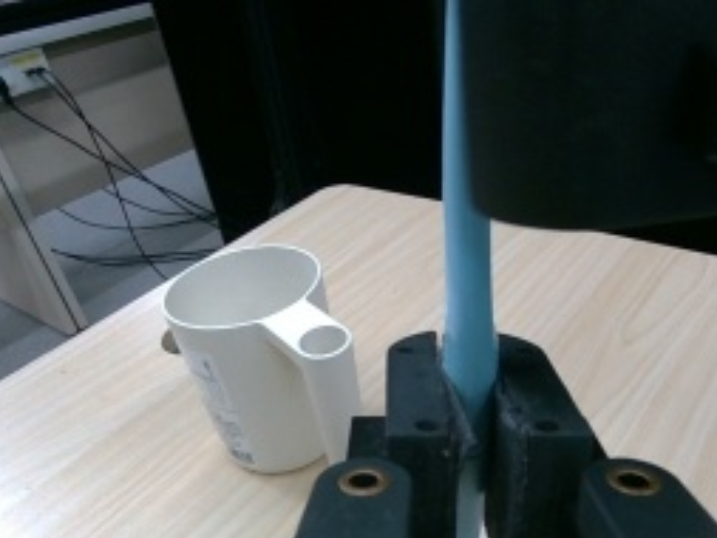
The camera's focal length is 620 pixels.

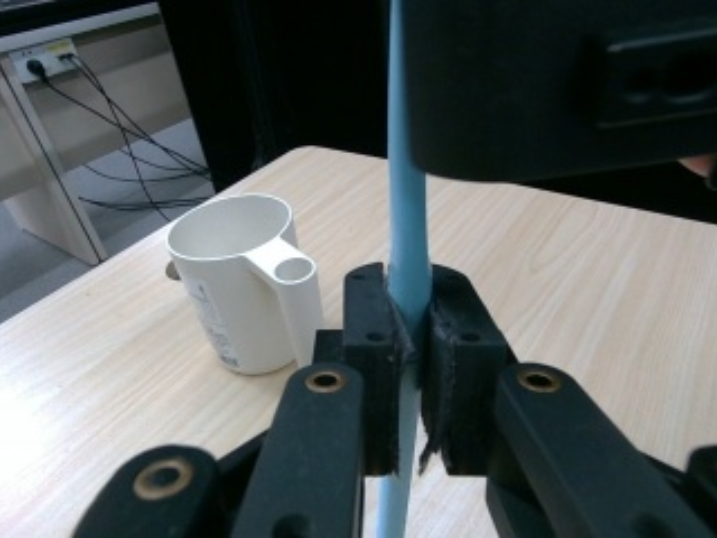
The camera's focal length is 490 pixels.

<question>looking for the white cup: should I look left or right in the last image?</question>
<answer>left</answer>
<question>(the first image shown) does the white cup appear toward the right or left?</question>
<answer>left</answer>
